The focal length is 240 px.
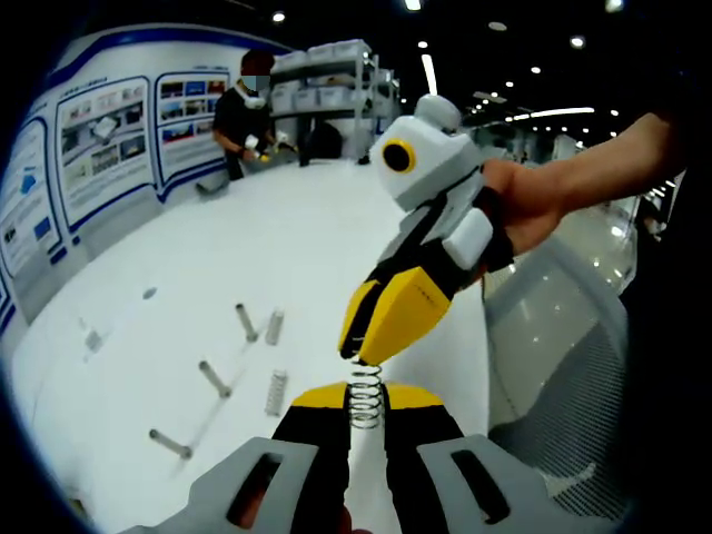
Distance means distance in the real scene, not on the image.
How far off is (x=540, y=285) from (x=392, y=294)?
28.9 cm

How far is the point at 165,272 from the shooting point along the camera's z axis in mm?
397

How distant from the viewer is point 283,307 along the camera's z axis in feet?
1.100

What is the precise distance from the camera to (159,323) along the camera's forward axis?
0.279 meters

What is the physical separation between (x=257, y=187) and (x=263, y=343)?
0.905 m

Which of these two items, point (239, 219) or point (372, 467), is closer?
point (372, 467)

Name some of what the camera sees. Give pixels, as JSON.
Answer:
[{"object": "held spring", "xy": [365, 396]}]

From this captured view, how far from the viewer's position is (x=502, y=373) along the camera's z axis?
0.250 m

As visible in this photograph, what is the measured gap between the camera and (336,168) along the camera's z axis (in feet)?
4.298

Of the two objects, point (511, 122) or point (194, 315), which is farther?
point (511, 122)

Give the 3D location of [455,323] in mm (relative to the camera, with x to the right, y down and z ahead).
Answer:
(137, 73, 315)

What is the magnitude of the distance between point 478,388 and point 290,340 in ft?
0.782

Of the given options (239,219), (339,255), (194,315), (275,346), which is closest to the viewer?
(275,346)

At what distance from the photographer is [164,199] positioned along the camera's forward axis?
1527 mm

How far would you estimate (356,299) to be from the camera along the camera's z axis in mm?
137

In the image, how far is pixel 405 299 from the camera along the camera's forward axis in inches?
4.08

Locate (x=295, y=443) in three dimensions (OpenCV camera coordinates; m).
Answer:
(-0.019, 0.050, 0.054)

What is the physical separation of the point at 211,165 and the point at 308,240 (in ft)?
7.536
